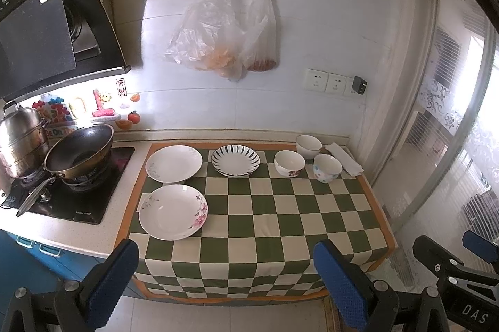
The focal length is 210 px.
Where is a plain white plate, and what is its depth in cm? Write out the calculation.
Location: (173, 163)
Edge pixels: (148, 175), (199, 152)
Apparent size = √((199 - 148)² + (175 - 152)²) = 56 px
Real size ≈ 21.0 cm
Depth = focal length · real size / apparent size = 210 · 21.0 / 56 = 78.8 cm
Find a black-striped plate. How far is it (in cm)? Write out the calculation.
Location: (235, 160)
Edge pixels: (210, 159), (260, 162)
Apparent size = √((260 - 210)² + (162 - 159)²) = 50 px
Real size ≈ 18.6 cm
Depth = focal length · real size / apparent size = 210 · 18.6 / 50 = 78.1 cm
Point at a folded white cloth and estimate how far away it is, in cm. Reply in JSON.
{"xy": [345, 159], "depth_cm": 81.3}
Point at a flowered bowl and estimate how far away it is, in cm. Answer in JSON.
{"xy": [289, 163], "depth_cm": 79.6}
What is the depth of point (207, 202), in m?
0.657
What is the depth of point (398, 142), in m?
0.650
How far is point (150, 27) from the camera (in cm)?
59.0
